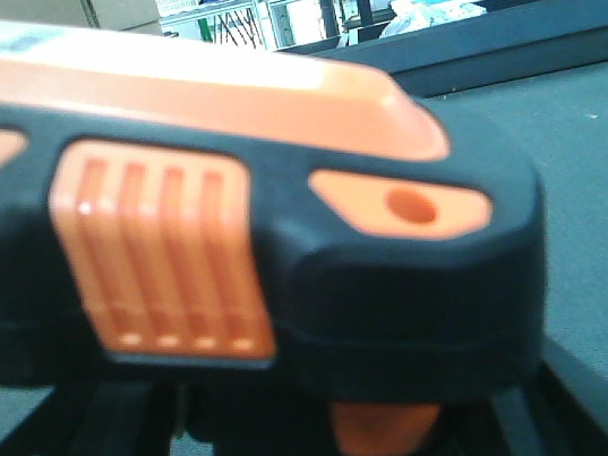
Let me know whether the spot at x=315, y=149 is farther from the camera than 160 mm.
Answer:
no
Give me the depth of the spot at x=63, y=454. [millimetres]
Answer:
80 mm
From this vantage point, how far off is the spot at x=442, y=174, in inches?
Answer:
2.6 in
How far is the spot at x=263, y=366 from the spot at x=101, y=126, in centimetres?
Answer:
3.3 cm
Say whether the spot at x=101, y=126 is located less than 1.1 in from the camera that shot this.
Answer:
no
